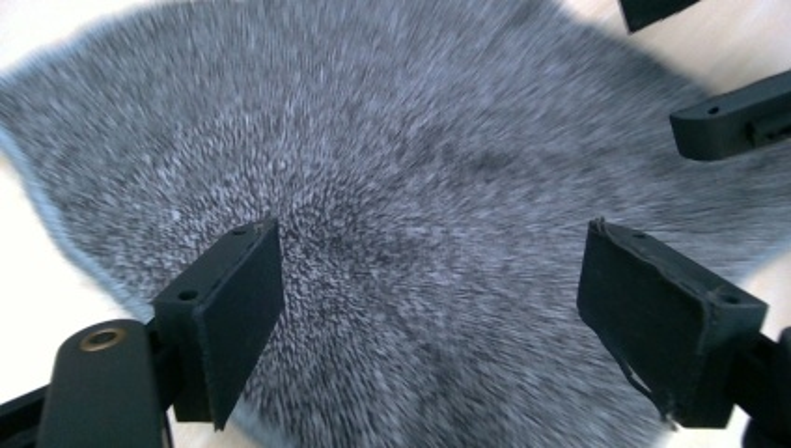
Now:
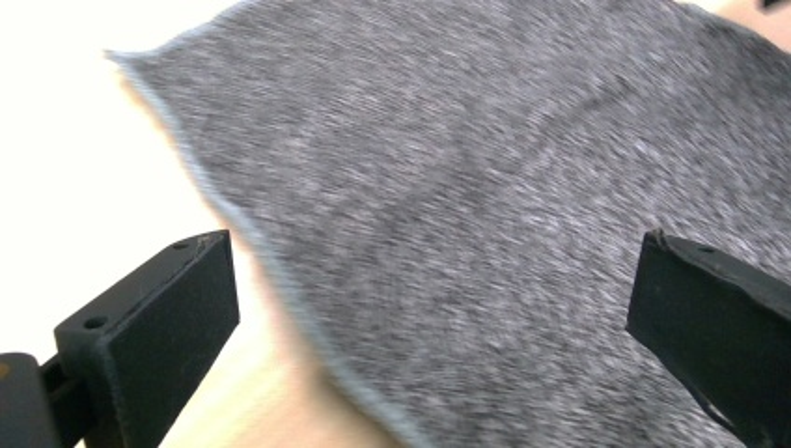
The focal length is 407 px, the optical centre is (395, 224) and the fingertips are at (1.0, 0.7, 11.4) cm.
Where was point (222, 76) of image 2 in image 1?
[86, 101]
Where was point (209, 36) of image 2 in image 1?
[75, 56]
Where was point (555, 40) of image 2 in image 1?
[449, 49]
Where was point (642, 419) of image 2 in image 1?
out of view
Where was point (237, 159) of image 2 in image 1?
[97, 197]
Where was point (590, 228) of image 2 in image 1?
[471, 240]
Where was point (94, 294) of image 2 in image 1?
out of view
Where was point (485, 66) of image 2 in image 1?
[375, 79]
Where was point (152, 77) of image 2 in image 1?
[3, 106]
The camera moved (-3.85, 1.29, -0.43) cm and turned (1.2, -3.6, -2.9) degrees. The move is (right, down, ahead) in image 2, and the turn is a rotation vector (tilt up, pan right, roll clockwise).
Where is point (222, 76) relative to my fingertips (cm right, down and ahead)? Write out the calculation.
In image 1: (86, 101)
Lens distortion: small
With the camera's turn undone = (86, 101) rotated by (-1.2, 3.6, 2.9) degrees = (132, 101)
Shift in x = 132 − 222 = -90 px
Pixels from centre = 132 − 395 = -263 px
Depth = (focal length × move right − pixels from centre × move ahead) ÷ shift = (407 × (-3.85) − (-263) × (-0.43)) ÷ (-90) = (-1566.95 − 113.09) ÷ (-90) = -1680.04 ÷ (-90) = 18.7 cm
Right of the camera = (x − centre x) × depth ÷ focal length = (222 − 395) × 18.7 ÷ 407 = -7.9 cm
Down from the camera = (y − centre y) × depth ÷ focal length = (76 − 224) × 18.7 ÷ 407 = -6.8 cm
Offset = (right, down, depth) − fingertips = (-7.9, -6.8, 18.7) − (1.0, 0.7, 11.4) = (-8.9, -7.5, 7.3) cm
Between the fingers? no
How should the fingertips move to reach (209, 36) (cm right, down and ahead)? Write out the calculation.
In image 1: (75, 56)
Lens distortion: small
With the camera's turn undone = (75, 56) rotated by (-1.2, 3.6, 2.9) degrees = (125, 59)
Shift in x = 125 − 209 = -84 px
Pixels from centre = 125 − 395 = -270 px
Depth = (focal length × move right − pixels from centre × move ahead) ÷ shift = (407 × (-3.85) − (-270) × (-0.43)) ÷ (-84) = (-1566.95 − 116.1) ÷ (-84) = -1683.05 ÷ (-84) = 20.0 cm
Right of the camera ≈ -9.3 cm
Down from the camera ≈ -9.4 cm
Offset = (right, down, depth) − fingertips = (-9.3, -9.4, 20.0) − (1.0, 0.7, 11.4) = (-10.3, -10.1, 8.6) cm
Between the fingers? no
